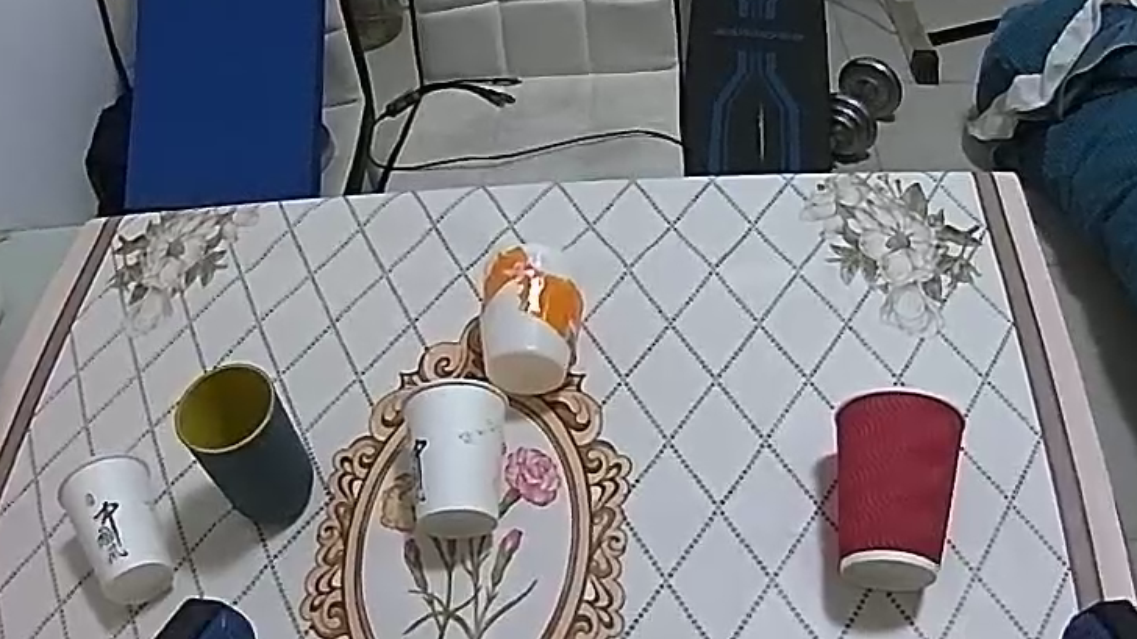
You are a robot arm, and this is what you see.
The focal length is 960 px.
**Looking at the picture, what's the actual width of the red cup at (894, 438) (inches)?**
approx. 2.8 inches

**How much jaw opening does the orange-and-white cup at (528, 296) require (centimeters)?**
approx. 6.7 centimeters

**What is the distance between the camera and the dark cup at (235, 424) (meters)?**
approx. 0.584 meters

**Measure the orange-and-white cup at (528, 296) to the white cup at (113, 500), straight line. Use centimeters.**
approx. 31.8 centimeters

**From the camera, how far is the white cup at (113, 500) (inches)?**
approx. 22.0 inches

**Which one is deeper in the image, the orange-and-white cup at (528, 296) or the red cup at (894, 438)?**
the orange-and-white cup

